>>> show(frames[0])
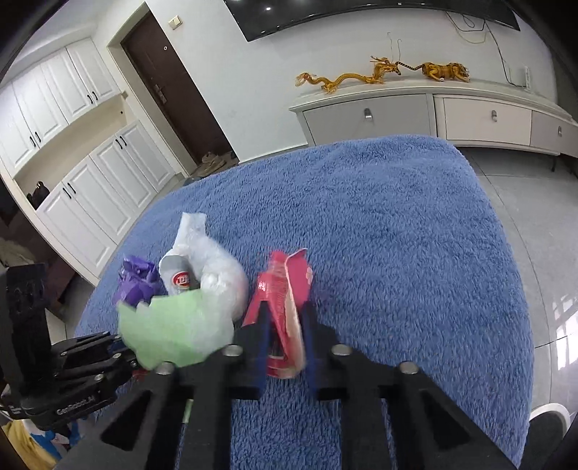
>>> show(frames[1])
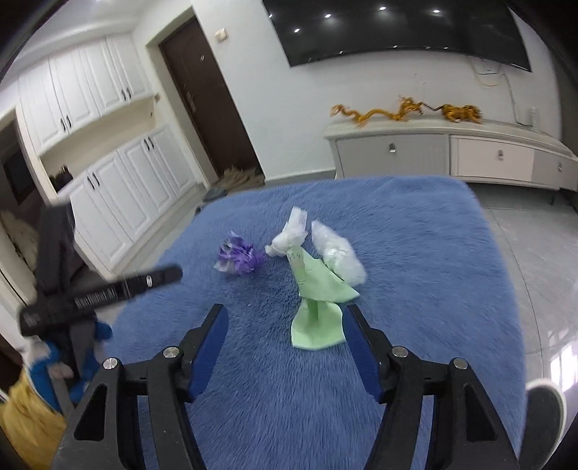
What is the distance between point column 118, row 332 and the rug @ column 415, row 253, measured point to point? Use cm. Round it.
47
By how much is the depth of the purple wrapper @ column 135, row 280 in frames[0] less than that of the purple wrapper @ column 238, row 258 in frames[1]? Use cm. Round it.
9
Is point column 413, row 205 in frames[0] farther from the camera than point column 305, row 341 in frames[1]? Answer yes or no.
no
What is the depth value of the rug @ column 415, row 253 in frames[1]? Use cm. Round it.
23
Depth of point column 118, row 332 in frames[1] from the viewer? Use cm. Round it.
29
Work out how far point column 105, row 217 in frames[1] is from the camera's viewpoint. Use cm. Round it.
143
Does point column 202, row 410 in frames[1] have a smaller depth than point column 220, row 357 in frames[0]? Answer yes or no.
no
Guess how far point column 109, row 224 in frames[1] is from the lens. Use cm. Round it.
147
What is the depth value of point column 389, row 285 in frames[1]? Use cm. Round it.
21
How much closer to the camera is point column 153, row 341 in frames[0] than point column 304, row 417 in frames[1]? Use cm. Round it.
4
